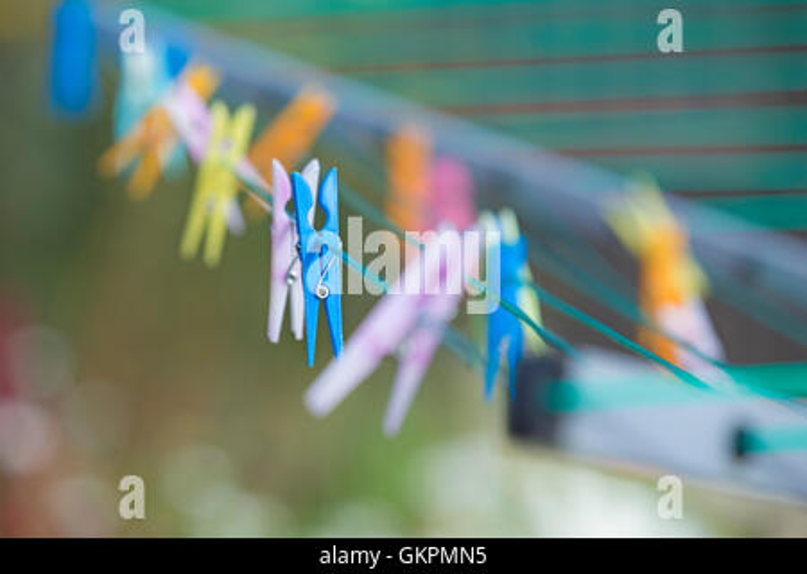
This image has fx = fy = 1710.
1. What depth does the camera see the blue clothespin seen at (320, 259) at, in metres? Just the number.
0.591
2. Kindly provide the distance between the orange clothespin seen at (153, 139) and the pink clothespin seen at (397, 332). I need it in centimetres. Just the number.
16.6
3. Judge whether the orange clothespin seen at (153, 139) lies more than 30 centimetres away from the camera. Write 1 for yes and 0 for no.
1
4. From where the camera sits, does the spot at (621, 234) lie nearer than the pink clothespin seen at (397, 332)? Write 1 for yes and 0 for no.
0
